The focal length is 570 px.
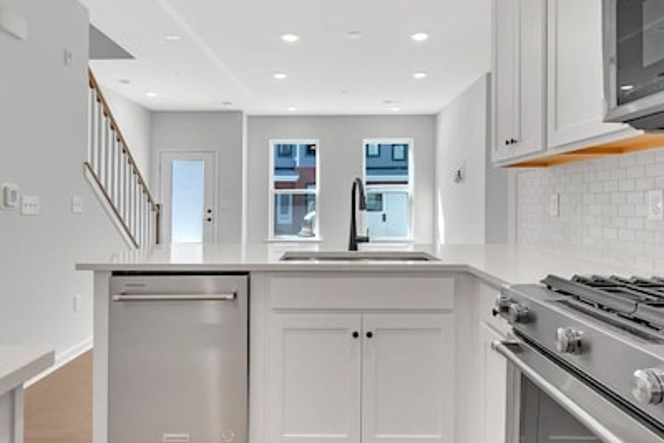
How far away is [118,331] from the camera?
7.82 ft

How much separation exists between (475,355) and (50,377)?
2.91 meters

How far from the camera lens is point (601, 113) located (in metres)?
1.77

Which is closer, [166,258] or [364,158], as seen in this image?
[166,258]

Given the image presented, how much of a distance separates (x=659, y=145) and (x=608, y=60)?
0.59 meters

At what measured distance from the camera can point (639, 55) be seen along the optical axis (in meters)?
1.33

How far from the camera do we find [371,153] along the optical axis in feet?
30.7

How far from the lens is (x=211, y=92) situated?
739 cm

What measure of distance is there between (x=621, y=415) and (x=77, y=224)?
4149 mm

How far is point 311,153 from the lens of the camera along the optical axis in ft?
30.6

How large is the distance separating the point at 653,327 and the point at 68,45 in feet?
13.9

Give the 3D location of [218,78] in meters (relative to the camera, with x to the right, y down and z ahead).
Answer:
(-1.29, -1.63, 6.61)

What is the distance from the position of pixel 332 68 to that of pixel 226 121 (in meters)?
3.15

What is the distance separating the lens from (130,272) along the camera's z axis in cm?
238

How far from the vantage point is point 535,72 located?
7.68ft

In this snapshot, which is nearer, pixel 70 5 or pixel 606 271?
pixel 606 271

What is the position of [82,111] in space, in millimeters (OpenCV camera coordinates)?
(-1872, -822, 4386)

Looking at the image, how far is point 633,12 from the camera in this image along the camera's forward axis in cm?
134

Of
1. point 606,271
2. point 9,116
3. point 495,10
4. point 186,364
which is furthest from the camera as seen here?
point 9,116

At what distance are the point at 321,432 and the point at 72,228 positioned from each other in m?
2.75

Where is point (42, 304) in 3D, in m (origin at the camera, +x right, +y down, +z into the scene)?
(-1.89, 0.54, 3.81)

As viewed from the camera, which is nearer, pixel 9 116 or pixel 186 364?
pixel 186 364

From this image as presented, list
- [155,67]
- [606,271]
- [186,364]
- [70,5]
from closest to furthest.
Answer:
[606,271] < [186,364] < [70,5] < [155,67]
